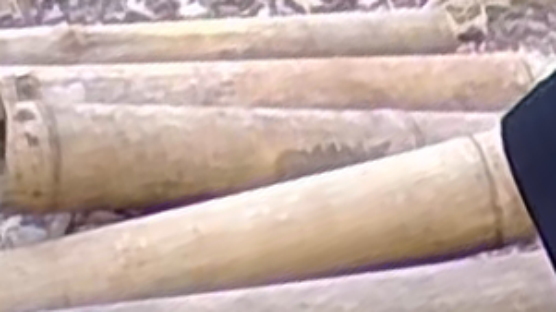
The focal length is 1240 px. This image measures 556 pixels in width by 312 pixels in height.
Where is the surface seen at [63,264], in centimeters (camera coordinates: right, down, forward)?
(-16.2, 8.2, 93.3)

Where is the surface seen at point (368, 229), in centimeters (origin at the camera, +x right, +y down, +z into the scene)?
(6.6, 5.4, 91.7)

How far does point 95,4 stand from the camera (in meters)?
1.447

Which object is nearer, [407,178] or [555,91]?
[555,91]

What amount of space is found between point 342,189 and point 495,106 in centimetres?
26.3

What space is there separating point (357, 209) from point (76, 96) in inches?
9.78

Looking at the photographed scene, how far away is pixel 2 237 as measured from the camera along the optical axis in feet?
3.638

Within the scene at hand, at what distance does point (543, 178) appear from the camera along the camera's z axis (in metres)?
0.369

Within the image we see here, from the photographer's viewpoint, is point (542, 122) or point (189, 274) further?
point (189, 274)

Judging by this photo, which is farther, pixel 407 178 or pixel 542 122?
pixel 407 178

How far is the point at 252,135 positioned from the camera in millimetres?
991

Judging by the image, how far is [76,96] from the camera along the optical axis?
0.992 metres

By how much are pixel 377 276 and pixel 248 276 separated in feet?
0.314

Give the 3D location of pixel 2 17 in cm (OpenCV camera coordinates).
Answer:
(-31.9, -16.1, 142.0)

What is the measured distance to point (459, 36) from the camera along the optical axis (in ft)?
4.385

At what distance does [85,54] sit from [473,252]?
0.385 metres

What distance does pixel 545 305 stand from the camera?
87.4 cm

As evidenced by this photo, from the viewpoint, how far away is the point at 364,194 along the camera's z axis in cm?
91.7

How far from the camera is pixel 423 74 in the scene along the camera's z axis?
114.9 centimetres

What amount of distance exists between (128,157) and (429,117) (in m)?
0.277

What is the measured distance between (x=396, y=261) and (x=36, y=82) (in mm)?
322
